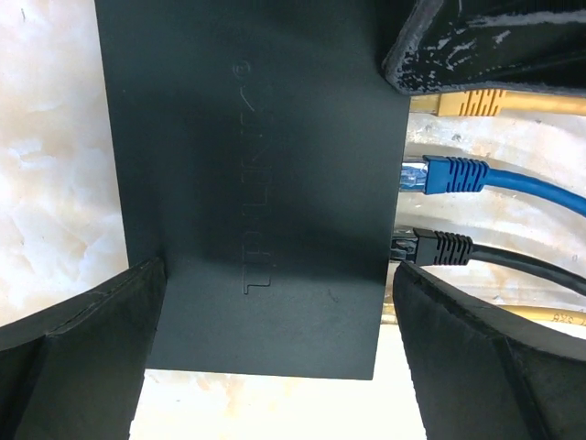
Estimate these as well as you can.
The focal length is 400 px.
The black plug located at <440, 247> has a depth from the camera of 15.6 centimetres.
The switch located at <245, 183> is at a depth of 13.8 centimetres.
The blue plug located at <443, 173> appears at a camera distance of 14.5 centimetres.
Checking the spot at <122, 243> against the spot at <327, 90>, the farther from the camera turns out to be the spot at <122, 243>.
